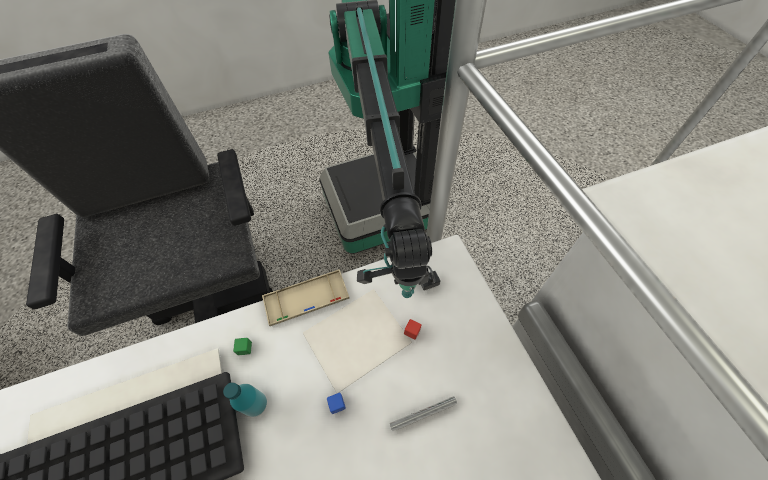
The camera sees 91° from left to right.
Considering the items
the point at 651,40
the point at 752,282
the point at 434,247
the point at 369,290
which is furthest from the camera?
the point at 651,40

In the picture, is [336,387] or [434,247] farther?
[434,247]

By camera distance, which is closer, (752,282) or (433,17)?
(752,282)

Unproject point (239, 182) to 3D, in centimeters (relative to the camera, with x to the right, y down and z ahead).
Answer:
(-53.3, -21.2, 140.5)

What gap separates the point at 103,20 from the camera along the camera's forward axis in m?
2.063

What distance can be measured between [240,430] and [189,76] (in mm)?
2364

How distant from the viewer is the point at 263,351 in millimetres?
963

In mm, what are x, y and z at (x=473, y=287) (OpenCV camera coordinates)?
(245, 130, 1044)

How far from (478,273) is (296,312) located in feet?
1.673

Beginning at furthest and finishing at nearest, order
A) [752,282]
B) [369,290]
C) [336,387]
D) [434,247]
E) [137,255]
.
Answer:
[137,255]
[434,247]
[369,290]
[336,387]
[752,282]

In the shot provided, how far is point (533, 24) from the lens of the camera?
309.1 cm

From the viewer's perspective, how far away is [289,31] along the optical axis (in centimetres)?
245.4

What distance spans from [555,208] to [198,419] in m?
1.982

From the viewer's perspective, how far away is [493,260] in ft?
6.481

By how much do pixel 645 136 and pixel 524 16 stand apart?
4.458ft

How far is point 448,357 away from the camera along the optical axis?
3.095 ft

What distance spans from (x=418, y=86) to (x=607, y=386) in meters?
1.063

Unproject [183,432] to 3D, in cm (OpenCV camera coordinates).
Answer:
(-43.5, 41.8, 82.6)

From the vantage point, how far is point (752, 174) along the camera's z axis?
2.567 feet

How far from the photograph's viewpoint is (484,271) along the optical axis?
6.373 ft

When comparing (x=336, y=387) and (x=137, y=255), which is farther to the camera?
(x=137, y=255)

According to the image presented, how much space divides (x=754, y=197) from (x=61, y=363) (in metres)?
2.503

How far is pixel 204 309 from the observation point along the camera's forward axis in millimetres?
1728
